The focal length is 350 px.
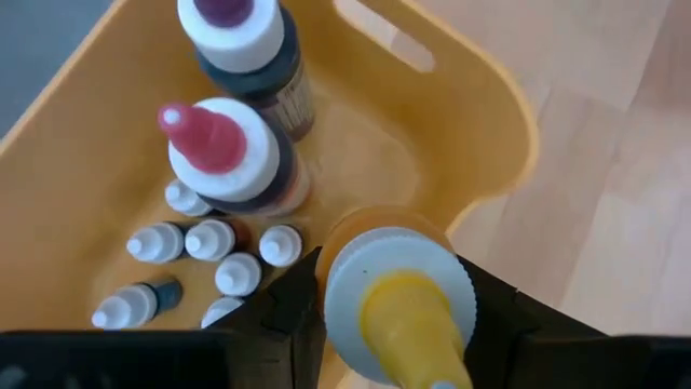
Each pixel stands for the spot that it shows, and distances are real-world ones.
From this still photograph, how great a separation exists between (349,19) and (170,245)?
4.73 inches

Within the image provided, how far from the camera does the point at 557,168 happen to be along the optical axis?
0.647 ft

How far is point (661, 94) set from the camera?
202mm

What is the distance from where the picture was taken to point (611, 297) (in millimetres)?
194

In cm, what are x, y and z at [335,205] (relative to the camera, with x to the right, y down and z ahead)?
(-0.7, 0.4, 18.7)

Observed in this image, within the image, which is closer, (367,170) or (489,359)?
(489,359)

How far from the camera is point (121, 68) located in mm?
115

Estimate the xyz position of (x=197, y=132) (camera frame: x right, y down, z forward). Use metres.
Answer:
(-0.033, -0.014, 0.076)

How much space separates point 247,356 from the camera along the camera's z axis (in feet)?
0.123

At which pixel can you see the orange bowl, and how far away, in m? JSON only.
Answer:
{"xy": [475, 130], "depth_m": 0.139}

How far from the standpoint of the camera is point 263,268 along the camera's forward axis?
16.6cm

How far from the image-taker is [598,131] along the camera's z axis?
199 mm

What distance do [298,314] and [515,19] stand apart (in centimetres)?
21.5

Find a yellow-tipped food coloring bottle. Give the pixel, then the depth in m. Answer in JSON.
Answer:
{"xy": [398, 294], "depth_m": 0.061}

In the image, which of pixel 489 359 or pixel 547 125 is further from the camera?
pixel 547 125

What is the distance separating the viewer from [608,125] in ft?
0.656

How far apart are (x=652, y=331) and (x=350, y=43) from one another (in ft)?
0.737

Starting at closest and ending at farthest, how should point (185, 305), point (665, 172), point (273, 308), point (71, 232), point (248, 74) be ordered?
1. point (273, 308)
2. point (248, 74)
3. point (71, 232)
4. point (185, 305)
5. point (665, 172)

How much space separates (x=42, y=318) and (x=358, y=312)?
0.511 feet
